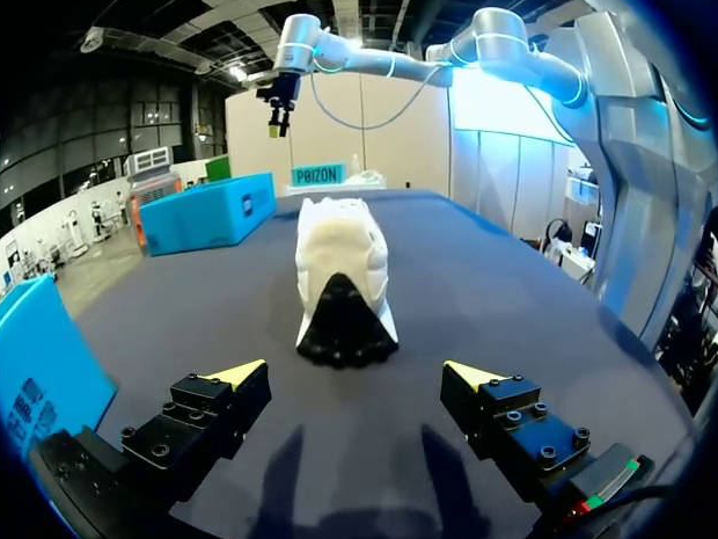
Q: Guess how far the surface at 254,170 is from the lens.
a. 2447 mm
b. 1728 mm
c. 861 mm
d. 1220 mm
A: a.
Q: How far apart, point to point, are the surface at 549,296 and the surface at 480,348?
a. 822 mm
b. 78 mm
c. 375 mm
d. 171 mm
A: d.
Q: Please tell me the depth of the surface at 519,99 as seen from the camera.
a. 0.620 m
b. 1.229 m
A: b.
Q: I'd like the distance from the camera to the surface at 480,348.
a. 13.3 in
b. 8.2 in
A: b.
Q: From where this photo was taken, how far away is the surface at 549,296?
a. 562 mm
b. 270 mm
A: b.
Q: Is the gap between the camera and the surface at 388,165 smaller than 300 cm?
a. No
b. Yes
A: b.
